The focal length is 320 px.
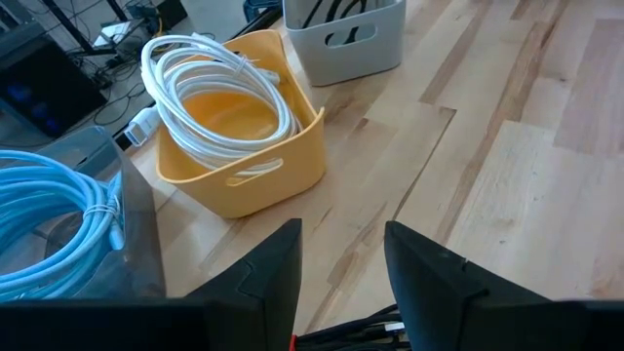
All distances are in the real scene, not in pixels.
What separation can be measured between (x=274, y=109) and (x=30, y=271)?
254 millimetres

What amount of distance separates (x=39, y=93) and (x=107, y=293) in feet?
8.527

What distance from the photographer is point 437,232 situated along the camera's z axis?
0.249 m

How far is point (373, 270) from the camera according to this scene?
0.242 meters

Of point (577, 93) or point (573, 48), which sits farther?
point (573, 48)

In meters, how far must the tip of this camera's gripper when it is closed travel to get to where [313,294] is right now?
0.150

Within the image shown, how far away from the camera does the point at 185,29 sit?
2986 millimetres

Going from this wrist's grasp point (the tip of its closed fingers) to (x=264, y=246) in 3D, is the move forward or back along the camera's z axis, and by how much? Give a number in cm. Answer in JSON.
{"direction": "back", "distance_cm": 2.5}

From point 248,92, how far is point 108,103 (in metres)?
2.581

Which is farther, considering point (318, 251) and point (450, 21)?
point (450, 21)

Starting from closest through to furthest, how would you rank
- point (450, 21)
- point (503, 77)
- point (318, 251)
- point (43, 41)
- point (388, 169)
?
point (318, 251)
point (388, 169)
point (503, 77)
point (450, 21)
point (43, 41)

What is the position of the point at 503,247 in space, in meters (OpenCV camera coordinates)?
(0.138, 0.050, 0.230)

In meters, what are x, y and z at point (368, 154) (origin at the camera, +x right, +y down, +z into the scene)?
(0.053, -0.024, 0.317)

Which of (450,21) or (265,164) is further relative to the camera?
(450,21)

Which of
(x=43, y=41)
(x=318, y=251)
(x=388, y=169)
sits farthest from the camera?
(x=43, y=41)

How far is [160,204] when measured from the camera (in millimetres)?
343

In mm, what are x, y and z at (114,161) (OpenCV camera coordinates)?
(-210, -18, 328)

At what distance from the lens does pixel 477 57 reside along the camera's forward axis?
37.0 centimetres

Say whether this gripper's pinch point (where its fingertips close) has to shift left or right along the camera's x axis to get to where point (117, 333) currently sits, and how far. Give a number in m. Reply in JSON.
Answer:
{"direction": "left", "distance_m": 0.033}

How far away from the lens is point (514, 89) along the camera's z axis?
0.324 m

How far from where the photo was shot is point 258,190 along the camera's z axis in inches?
10.61

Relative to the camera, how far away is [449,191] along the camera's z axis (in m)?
0.269

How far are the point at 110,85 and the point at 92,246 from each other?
2.921m

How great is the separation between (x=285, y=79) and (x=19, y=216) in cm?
29.5

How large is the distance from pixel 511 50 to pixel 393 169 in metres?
0.218

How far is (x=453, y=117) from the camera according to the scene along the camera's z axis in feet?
1.050

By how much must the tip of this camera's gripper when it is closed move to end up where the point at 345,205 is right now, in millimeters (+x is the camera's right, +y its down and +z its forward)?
(18, 5, 176)
